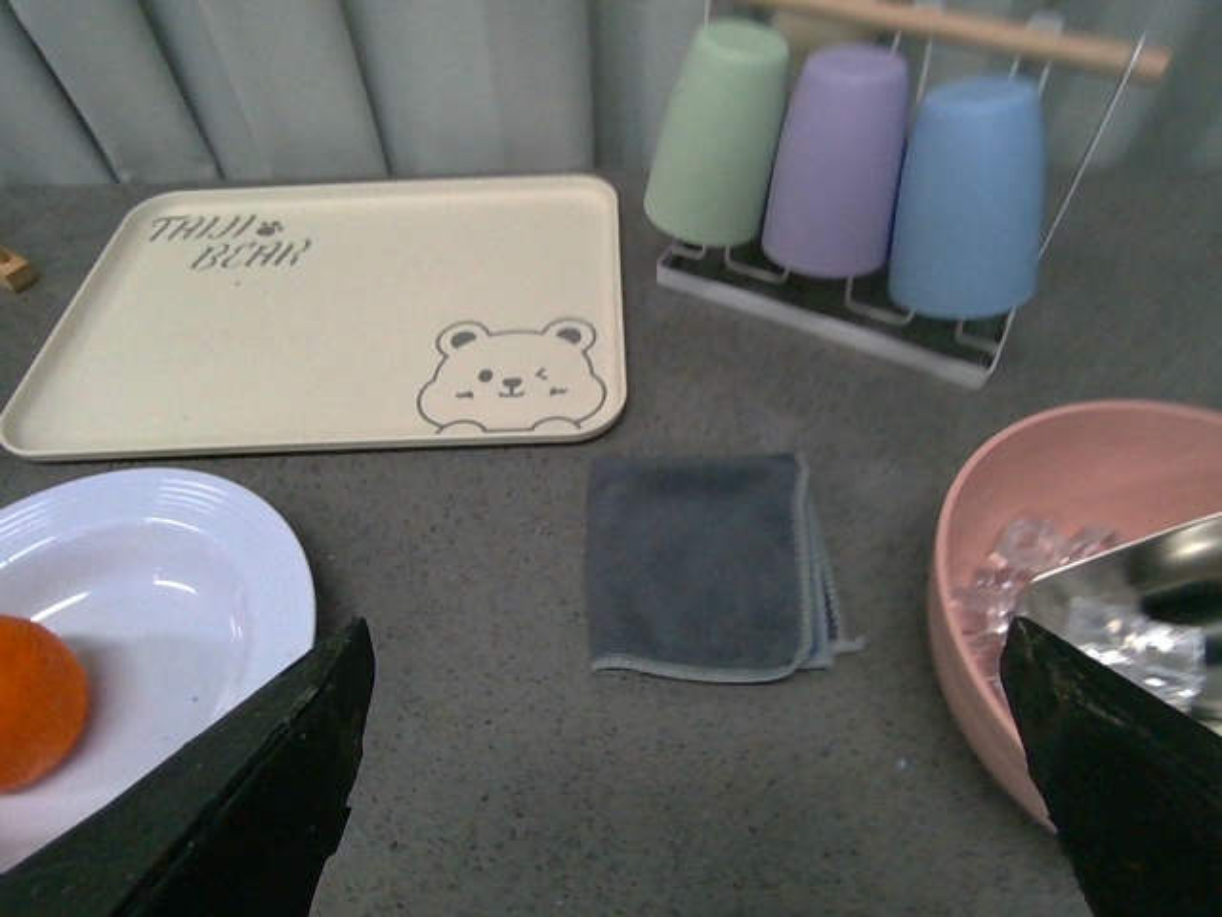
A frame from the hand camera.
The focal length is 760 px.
teleop here, will the grey cloth fit between the pads at 11 in open? Yes.
The cup rack at (x=850, y=314) is how far from the camera? Roughly 20 in.
What's the camera's distance to the plate at (x=167, y=574)? Roughly 15 in.
How far away does the pink bowl sit from the point where this was shot? Depth: 13 in.
